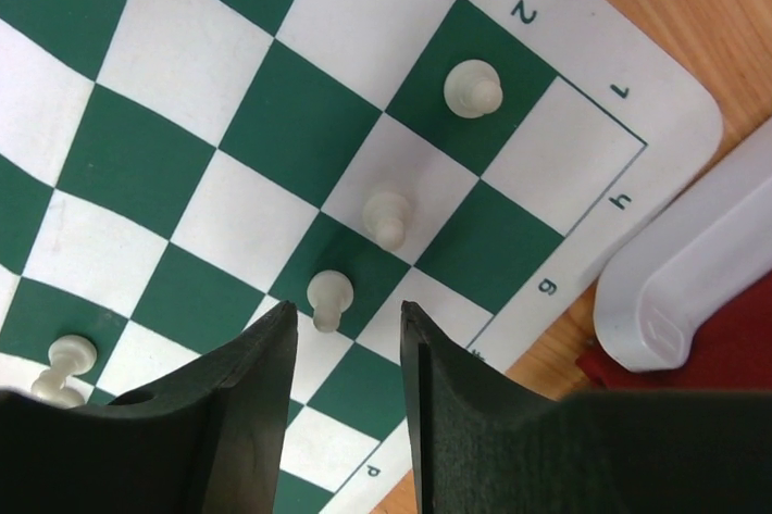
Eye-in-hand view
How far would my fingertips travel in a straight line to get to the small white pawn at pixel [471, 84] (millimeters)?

around 76 millimeters

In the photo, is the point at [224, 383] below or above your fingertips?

below

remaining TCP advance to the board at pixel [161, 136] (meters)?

around 0.04 meters

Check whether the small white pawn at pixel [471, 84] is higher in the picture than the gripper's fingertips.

yes

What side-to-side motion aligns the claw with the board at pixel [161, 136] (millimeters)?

56 millimeters left

